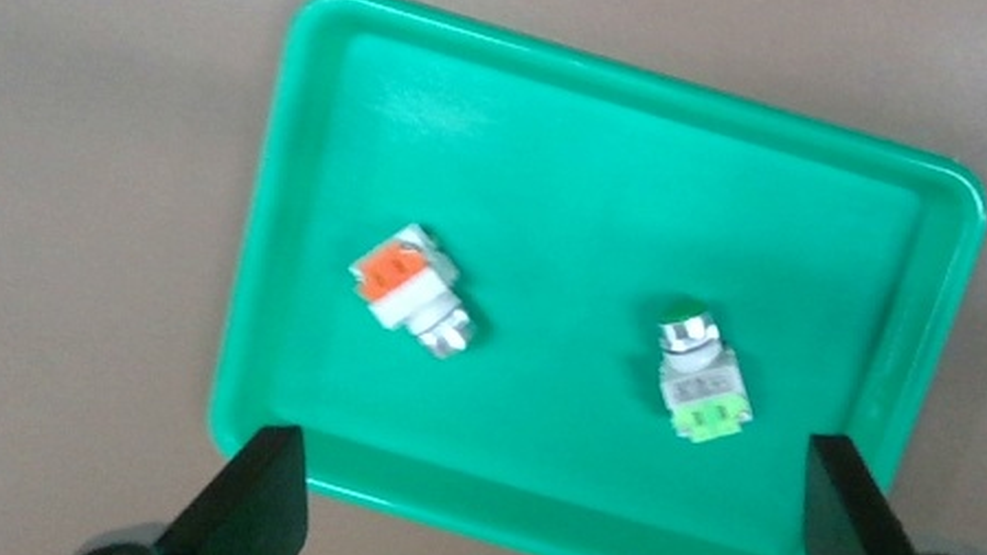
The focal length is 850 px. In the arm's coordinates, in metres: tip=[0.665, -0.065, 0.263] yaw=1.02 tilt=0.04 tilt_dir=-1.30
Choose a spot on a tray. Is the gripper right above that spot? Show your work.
Tray: pixel (558, 178)
Going straight down, the gripper lands at: (604, 224)
Error right in the picture: about -0.023 m
Error up in the picture: about 0.024 m
Picture right, in the arm's axes = (cos(yaw), sin(yaw)) = (cos(1.02), sin(1.02)) = (0.523, 0.852)
Picture up, in the arm's axes = (-sin(yaw), cos(yaw)) = (-0.852, 0.523)
Move = error right * picture right + error up * picture up = -0.023 * (0.523, 0.852) + 0.024 * (-0.852, 0.523) = (-0.032, -0.007) m
Target = tip + move = (0.665, -0.065) + (-0.032, -0.007) = (0.633, -0.072) m
Distance to move = sqrt((-0.032)^2 + (-0.007)^2) = 0.033 m
Lined up (within 0.02 m)? 0.033 >= 0.02, so no
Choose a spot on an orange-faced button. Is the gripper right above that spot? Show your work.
Orange-faced button: pixel (413, 284)
Going straight down, the gripper lands at: (604, 224)
Error right in the picture: about -0.091 m
Error up in the picture: about -0.022 m
Picture right, in the arm's axes = (cos(yaw), sin(yaw)) = (cos(1.02), sin(1.02)) = (0.523, 0.852)
Picture up, in the arm's axes = (-sin(yaw), cos(yaw)) = (-0.852, 0.523)
Move = error right * picture right + error up * picture up = -0.091 * (0.523, 0.852) + (-0.022) * (-0.852, 0.523) = (-0.029, -0.089) m
Target = tip + move = (0.665, -0.065) + (-0.029, -0.089) = (0.636, -0.154) m
Distance to move = sqrt((-0.029)^2 + (-0.089)^2) = 0.094 m
Lined up (within 0.02 m)? 0.094 >= 0.02, so no
